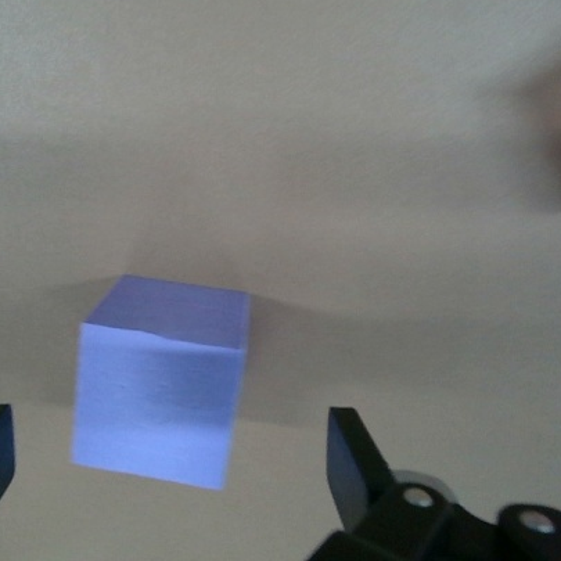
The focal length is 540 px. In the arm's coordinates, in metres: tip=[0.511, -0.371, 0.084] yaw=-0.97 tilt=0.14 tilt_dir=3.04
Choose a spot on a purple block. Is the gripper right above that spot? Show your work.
Purple block: pixel (164, 380)
Where the gripper would land: (183, 388)
Gap right in the image: about -0.007 m
Gap up in the image: about 0.004 m
Image right, in the arm's axes = (cos(yaw), sin(yaw)) = (cos(-0.97), sin(-0.97)) = (0.565, -0.825)
Image up, in the arm's axes = (-sin(yaw), cos(yaw)) = (0.825, 0.565)
Move = gap right * image right + gap up * image up = -0.007 * (0.565, -0.825) + 0.004 * (0.825, 0.565) = (-0.001, 0.008) m
New position = tip + move = (0.511, -0.371) + (-0.001, 0.008) = (0.510, -0.363) m
Distance to move = sqrt((-0.001)^2 + 0.008^2) = 0.008 m
Lined up (within 0.02 m)? 0.008 < 0.02, so yes
